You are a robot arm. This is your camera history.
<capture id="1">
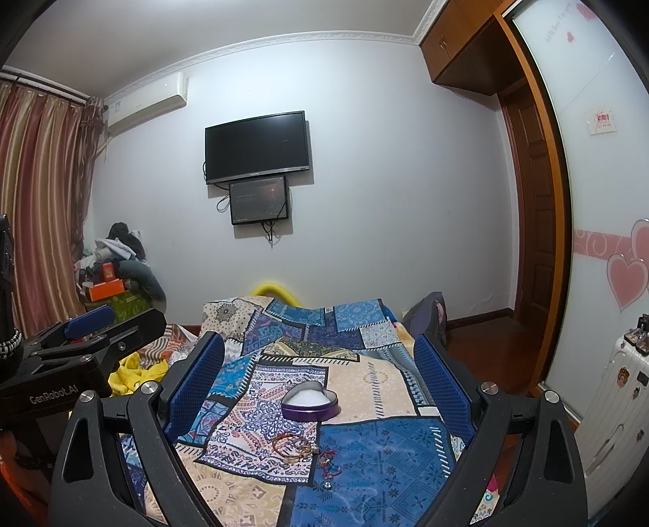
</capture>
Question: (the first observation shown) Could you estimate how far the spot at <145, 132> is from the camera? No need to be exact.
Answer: Depth: 1.5 m.

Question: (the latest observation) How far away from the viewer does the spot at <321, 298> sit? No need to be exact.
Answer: It's 1.7 m away.

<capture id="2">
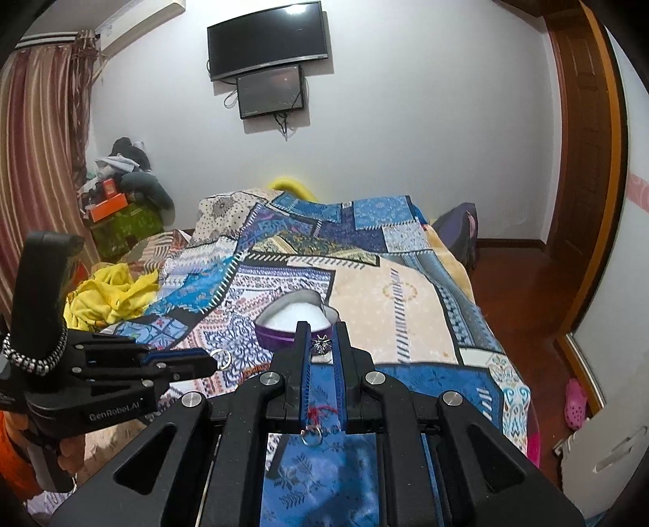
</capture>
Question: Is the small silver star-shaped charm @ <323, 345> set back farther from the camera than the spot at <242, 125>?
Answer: No

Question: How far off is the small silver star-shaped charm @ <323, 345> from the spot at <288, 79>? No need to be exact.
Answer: The distance is about 1.4 m.

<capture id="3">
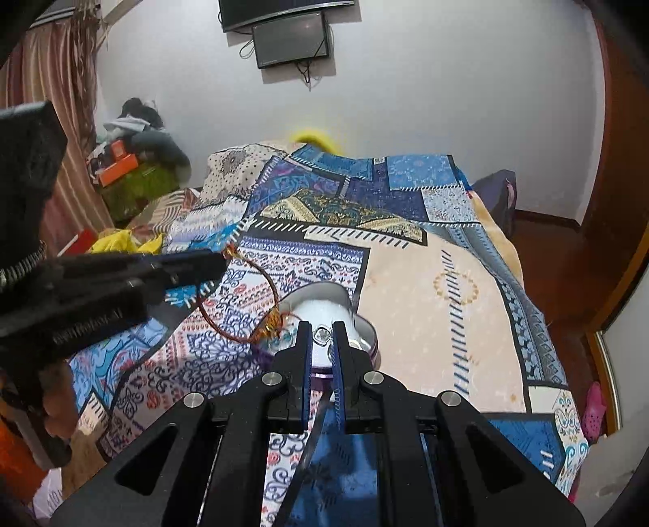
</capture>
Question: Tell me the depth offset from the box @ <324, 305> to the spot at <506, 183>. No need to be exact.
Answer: Around 0.7 m, I think.

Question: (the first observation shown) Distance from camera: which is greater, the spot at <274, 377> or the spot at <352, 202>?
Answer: The spot at <352, 202> is further away.

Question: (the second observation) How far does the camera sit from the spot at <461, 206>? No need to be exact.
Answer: I'd estimate 1.3 m.

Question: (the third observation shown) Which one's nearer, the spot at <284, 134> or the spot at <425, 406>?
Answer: It looks like the spot at <425, 406> is nearer.

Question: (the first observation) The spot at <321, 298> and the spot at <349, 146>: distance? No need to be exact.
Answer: Roughly 1.1 m.

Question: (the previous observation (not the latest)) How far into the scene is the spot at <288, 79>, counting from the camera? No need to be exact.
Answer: 1.1 m.

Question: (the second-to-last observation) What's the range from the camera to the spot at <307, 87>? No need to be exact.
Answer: It's roughly 1.2 m from the lens.

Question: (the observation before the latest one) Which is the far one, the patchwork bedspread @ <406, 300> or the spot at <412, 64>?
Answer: The spot at <412, 64>, it's more distant.

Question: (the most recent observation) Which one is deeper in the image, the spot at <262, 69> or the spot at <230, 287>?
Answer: The farther one is the spot at <262, 69>.

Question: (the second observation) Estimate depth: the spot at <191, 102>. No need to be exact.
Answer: It's about 1.2 m away.

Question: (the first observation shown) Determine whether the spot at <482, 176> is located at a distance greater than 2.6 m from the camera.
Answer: No

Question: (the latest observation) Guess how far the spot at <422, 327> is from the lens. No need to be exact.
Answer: Roughly 0.2 m.

